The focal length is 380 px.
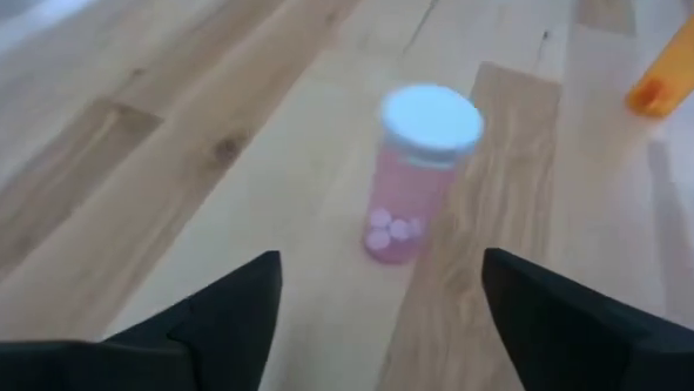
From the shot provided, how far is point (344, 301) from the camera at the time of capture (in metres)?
0.133

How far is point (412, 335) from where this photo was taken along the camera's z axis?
12.7 centimetres

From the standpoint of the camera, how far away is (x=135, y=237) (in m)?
0.142

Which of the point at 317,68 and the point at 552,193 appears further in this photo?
the point at 317,68

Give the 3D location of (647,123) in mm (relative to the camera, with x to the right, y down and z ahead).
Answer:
(158, -38, 199)

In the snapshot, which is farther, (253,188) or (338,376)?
(253,188)

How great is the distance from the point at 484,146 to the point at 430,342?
99 millimetres

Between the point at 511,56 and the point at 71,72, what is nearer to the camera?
the point at 71,72

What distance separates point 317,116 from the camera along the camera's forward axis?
0.188 metres

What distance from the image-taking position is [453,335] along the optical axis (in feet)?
0.418

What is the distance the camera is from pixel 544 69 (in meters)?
0.222

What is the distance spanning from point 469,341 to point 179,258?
106 millimetres

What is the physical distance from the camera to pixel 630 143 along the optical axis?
0.189 m

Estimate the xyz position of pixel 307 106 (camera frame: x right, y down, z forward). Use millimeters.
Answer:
(-20, -45, 192)

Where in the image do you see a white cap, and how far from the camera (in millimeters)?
[432, 119], 99 millimeters

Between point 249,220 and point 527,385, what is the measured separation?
4.25 inches

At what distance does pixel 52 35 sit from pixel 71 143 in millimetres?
94

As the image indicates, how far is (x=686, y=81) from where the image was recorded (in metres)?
0.184
